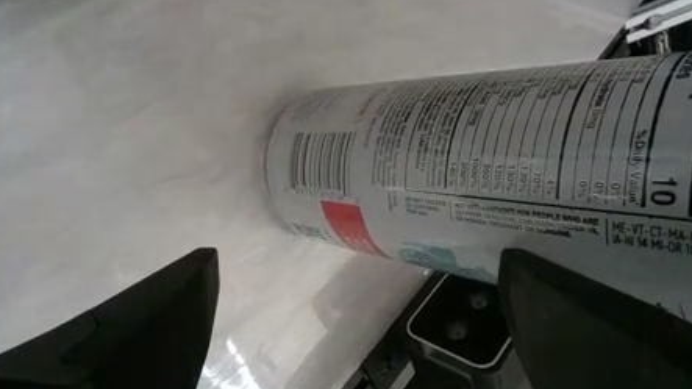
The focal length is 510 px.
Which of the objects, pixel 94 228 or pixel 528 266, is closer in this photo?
pixel 528 266

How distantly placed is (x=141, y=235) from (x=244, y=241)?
3.9 cm

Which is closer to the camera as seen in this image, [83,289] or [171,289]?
[171,289]

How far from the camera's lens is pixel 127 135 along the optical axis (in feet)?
0.48

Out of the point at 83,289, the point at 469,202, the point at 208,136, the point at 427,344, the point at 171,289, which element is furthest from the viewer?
the point at 427,344

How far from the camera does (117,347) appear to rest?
0.203ft

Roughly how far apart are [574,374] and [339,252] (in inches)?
5.39

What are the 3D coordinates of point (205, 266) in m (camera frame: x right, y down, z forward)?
(-0.026, 0.013, 0.093)

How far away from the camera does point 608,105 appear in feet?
0.34

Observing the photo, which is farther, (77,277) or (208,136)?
(208,136)

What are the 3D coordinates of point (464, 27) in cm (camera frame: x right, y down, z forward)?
(6.1, -8.7, 26.5)

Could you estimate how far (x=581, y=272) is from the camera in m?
0.11

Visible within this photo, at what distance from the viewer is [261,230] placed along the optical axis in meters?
0.18

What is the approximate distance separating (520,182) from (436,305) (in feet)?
0.44

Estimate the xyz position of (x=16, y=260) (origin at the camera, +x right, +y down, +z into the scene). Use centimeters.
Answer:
(-8.7, 1.7, 12.7)

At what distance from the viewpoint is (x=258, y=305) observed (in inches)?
7.35

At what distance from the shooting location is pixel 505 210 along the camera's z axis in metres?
0.11

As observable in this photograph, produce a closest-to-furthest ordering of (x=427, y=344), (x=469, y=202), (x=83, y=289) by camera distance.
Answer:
(x=469, y=202) < (x=83, y=289) < (x=427, y=344)

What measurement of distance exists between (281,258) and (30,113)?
99 millimetres

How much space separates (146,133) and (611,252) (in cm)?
12.5

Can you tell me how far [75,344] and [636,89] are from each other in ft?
0.35

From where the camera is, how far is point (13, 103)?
0.12 m

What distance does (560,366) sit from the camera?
8.8 centimetres
